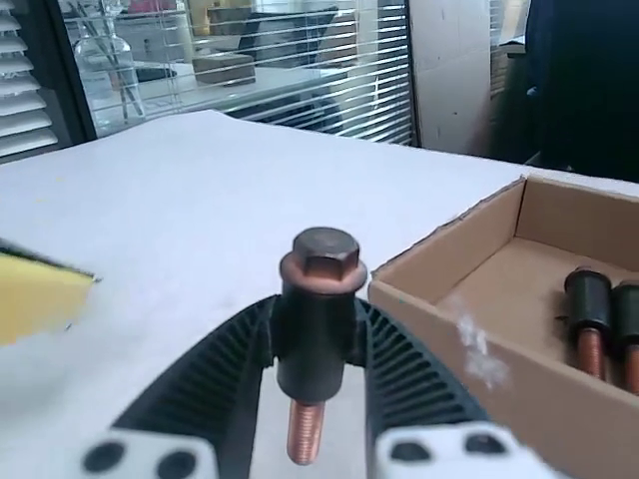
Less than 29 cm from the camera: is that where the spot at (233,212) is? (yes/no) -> No.
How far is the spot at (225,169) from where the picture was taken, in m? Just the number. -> 0.459
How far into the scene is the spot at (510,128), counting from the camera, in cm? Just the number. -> 160.2
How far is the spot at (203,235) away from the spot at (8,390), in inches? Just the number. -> 6.1
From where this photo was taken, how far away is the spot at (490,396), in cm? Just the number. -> 16.4
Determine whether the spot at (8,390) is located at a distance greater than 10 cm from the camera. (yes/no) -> Yes.
